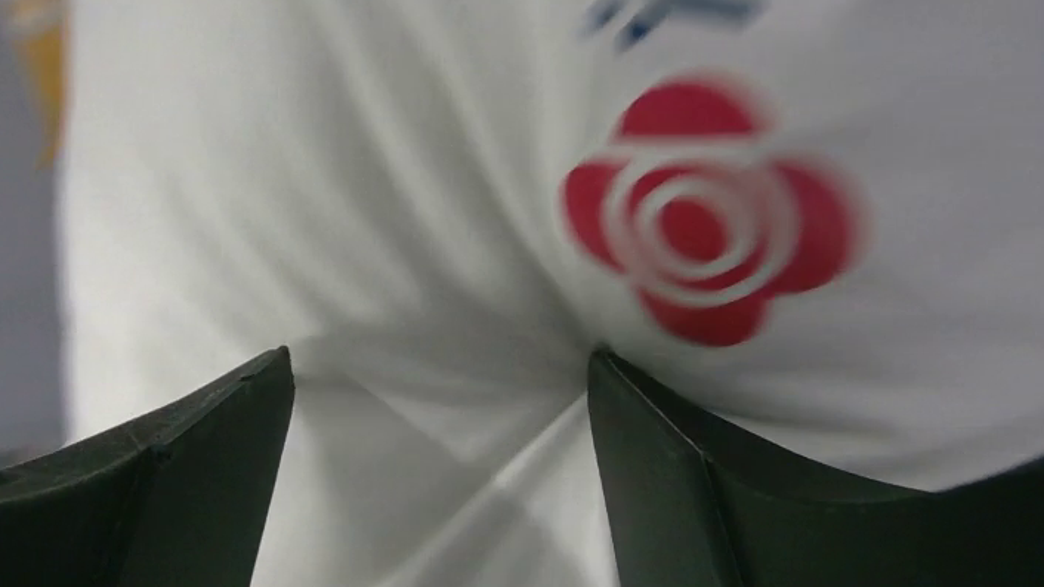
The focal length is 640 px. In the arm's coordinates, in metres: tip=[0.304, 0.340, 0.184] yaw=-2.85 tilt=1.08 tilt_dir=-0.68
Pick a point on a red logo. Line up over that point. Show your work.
Red logo: at (709, 213)
Going straight down, the gripper lands at: (446, 365)
Gap right in the image ≈ 0.057 m
Gap up in the image ≈ 0.034 m
Image right, in the arm's axes = (cos(yaw), sin(yaw)) = (cos(-2.85), sin(-2.85)) = (-0.958, -0.287)
Image up, in the arm's axes = (-sin(yaw), cos(yaw)) = (0.287, -0.958)
Move = gap right × image right + gap up × image up = 0.057 × (-0.958, -0.287) + 0.034 × (0.287, -0.958) = (-0.045, -0.049) m
Goal = tip + move = (0.304, 0.340) + (-0.045, -0.049) = (0.259, 0.291) m
Distance to move = √((-0.045)² + (-0.049)²) = 0.067 m
Lined up before moving (within 0.02 m)? 0.067 ≥ 0.02, so no
